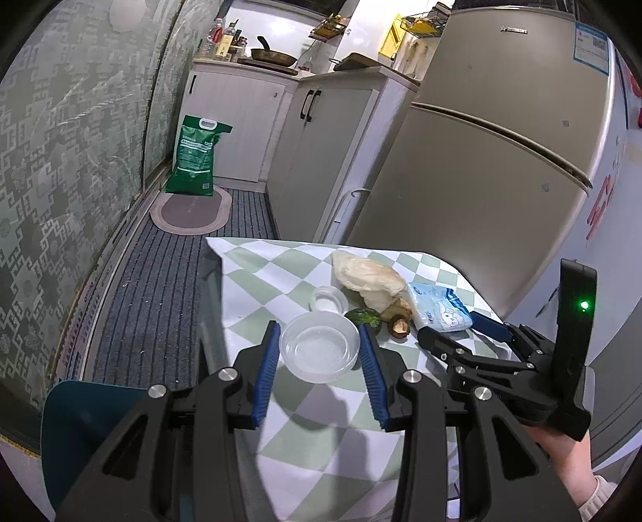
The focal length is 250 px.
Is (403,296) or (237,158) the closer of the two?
(403,296)

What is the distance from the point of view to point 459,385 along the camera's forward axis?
11.6 cm

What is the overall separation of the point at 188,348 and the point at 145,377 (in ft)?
0.477

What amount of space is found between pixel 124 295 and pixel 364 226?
715 millimetres

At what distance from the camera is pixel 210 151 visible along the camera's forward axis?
1094 millimetres

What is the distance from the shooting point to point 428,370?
165 millimetres

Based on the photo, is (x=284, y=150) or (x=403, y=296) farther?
(x=284, y=150)

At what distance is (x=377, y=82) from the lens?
438 millimetres

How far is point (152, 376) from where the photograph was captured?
0.443 meters

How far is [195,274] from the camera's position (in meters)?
0.753

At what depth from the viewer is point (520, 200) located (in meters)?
0.229

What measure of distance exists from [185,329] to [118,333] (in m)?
0.203

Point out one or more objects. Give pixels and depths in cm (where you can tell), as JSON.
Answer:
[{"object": "clear plastic bowl", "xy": [319, 351]}, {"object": "rug", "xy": [188, 209], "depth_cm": 103.1}, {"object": "fridge", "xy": [501, 160], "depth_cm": 24.9}, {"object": "teal chair", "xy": [80, 421]}, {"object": "small clear lid", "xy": [328, 299]}]

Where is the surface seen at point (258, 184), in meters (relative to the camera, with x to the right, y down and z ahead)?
(-0.359, -0.488, 1.381)

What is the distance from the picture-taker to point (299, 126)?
0.911 metres

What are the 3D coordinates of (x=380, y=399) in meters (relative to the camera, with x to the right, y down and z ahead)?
(0.020, 0.044, 0.071)

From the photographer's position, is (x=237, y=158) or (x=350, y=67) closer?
(x=350, y=67)

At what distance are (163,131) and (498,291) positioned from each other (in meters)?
1.421
